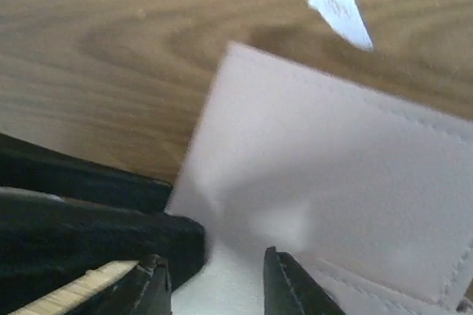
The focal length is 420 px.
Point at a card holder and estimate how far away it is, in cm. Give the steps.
Position in the image: (388, 193)
Edge pixels: (173, 191), (465, 290)
Apparent span = √((465 - 173)² + (290 - 191)²) = 308 px
Real span ≈ 7.6 cm
Depth = focal length × real span / apparent span = 420 × 7.6 / 308 = 10.4 cm
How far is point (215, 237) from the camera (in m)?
0.115
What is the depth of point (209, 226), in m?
0.115
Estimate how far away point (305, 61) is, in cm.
12.0
